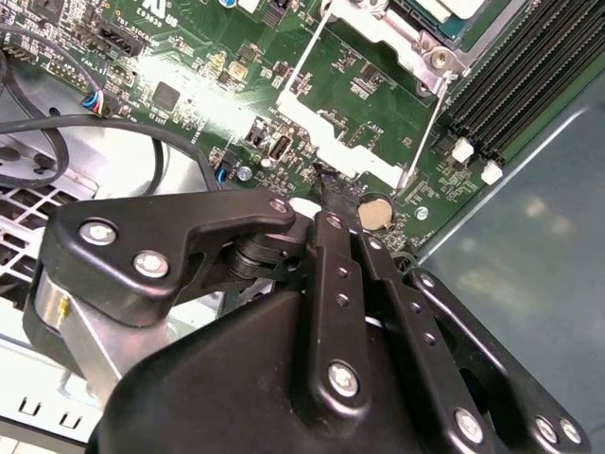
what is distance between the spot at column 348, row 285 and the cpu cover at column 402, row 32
About 12.2 cm apart.

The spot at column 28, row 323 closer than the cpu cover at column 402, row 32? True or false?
true

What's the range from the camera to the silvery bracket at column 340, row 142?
Around 19.1 cm.

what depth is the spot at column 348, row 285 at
About 9.0 cm from the camera.

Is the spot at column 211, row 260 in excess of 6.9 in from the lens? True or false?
false

